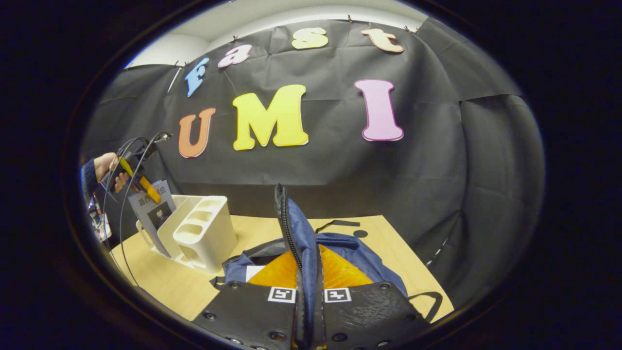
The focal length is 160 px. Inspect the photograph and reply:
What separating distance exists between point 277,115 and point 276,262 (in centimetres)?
65.6

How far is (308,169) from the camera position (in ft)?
2.06

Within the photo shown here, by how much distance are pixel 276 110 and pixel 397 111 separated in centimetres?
50.0

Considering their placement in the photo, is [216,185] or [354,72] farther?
[216,185]

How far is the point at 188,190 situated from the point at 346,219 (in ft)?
2.96

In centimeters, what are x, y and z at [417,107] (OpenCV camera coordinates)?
(45.0, -38.5, 45.7)

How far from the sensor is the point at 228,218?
45.7 cm

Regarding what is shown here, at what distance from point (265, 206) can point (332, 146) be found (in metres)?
0.41

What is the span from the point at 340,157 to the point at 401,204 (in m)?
0.35

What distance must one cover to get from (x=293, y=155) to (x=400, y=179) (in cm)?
45.7

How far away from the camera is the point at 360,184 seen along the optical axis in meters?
0.62

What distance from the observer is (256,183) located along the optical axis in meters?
0.68

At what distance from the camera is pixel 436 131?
1.504 ft

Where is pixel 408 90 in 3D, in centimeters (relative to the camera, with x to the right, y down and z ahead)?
(41.8, -47.1, 43.6)

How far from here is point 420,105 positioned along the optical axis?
450 millimetres

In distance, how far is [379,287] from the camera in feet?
0.21

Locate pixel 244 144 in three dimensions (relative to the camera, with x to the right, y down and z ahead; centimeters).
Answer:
(-28.6, -23.7, 65.9)

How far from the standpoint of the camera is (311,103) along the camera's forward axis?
22.33 inches

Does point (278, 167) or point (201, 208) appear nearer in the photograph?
point (201, 208)

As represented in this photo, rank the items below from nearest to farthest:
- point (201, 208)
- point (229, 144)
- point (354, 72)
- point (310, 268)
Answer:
point (310, 268)
point (201, 208)
point (354, 72)
point (229, 144)

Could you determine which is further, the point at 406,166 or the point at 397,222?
the point at 397,222

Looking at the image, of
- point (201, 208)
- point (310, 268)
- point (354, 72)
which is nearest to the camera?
point (310, 268)

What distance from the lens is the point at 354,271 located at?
0.309ft
